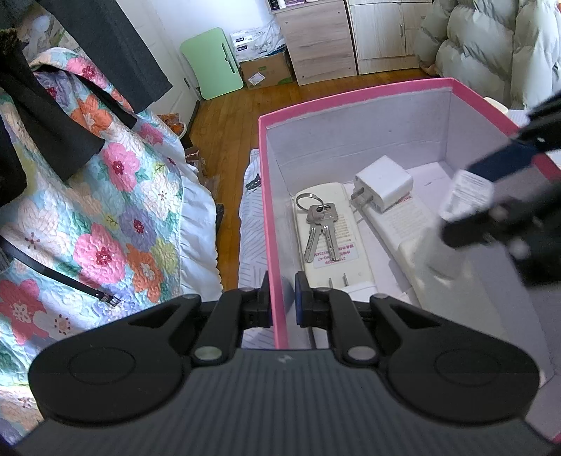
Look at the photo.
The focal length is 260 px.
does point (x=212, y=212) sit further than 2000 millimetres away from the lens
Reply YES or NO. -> NO.
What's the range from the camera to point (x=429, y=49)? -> 892 millimetres.
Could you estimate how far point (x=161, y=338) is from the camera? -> 61 millimetres.
